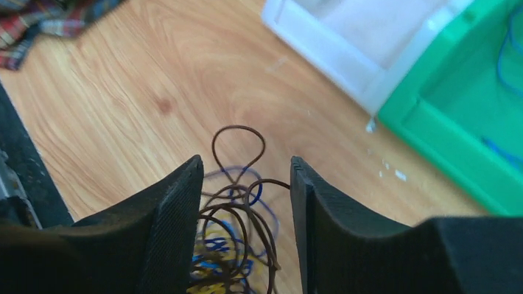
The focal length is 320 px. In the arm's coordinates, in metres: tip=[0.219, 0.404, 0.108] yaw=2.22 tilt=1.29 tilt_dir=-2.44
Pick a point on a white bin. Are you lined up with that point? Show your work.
White bin: at (363, 3)
Spot straight below the gripper: (274, 200)
Offset right in the image ≈ 0.083 m
Offset up in the image ≈ 0.168 m
Image right, in the arm's axes = (cos(yaw), sin(yaw)) = (cos(2.22), sin(2.22)) = (-0.605, 0.797)
Image up, in the arm's axes = (-sin(yaw), cos(yaw)) = (-0.797, -0.605)
Move = offset right · image right + offset up · image up = 0.083 · (-0.605, 0.797) + 0.168 · (-0.797, -0.605) = (-0.184, -0.035) m
New position = tip + move = (0.219, 0.404) + (-0.184, -0.035) = (0.035, 0.369) m
Distance to move = √((-0.184)² + (-0.035)²) = 0.187 m
Lined up (within 0.02 m)? 0.187 ≥ 0.02, so no
